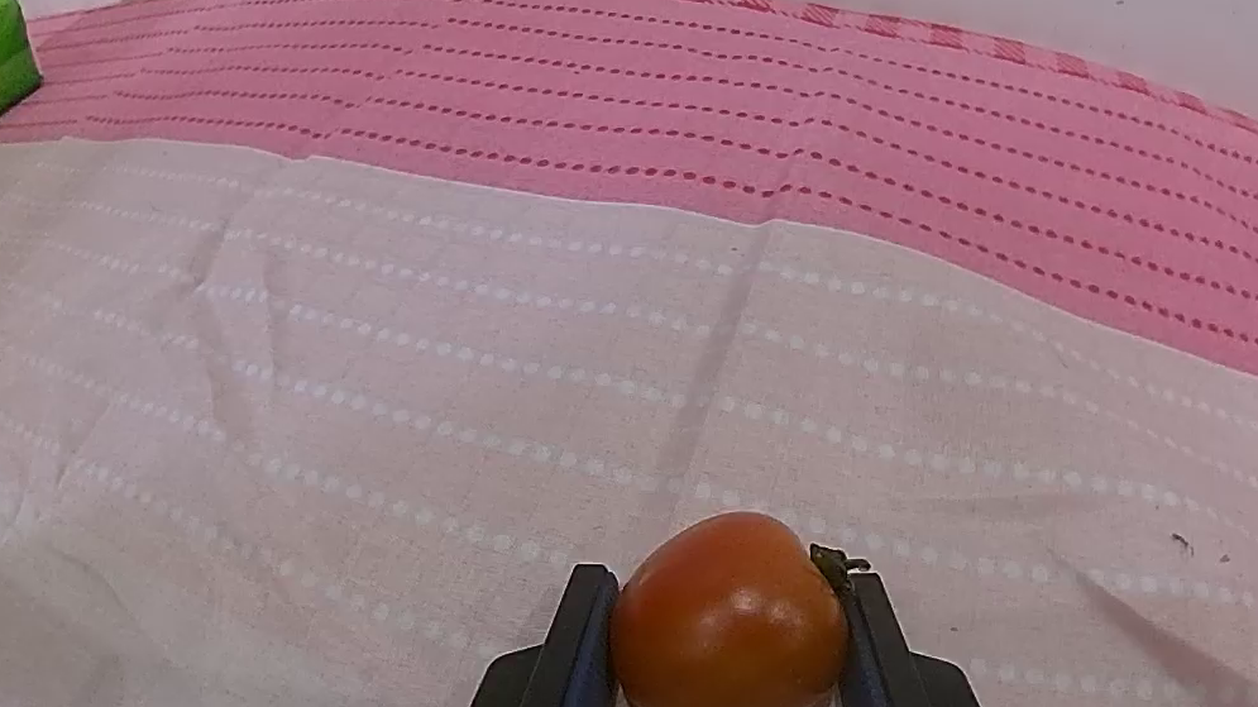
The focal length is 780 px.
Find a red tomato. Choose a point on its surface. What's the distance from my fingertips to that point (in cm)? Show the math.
Where the fingertips would meet: at (728, 604), depth ≈ 12.9 cm
Red tomato: at (730, 631), depth ≈ 10.2 cm
Forward = object depth - fingertip depth = 10.2 - 12.9 = -2.7 cm
Right of the fingertips ≈ 0.0 cm
Down from the fingertips ≈ -0.4 cm
Straight-line distance = sqrt(forward^2 + right^2 + down^2) = sqrt((-2.7)^2 + 0.0^2 + (-0.4)^2) = 2.7 cm
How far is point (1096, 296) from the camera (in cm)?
18.6
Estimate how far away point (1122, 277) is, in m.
0.192
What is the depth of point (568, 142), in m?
0.216
